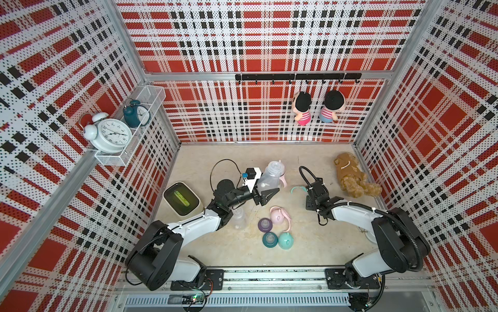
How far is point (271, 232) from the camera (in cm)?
87.5
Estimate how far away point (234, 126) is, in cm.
120.5
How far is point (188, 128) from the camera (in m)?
1.199
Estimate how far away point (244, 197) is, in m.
0.689
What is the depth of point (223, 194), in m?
0.612
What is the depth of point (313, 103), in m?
1.074
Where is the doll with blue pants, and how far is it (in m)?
(335, 101), 0.939 m
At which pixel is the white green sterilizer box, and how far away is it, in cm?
(182, 201), 91.6 cm
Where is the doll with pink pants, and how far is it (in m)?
(301, 103), 0.960 m
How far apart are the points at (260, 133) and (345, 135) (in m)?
0.555
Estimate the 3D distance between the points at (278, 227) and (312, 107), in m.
0.688
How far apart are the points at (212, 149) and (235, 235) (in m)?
0.580
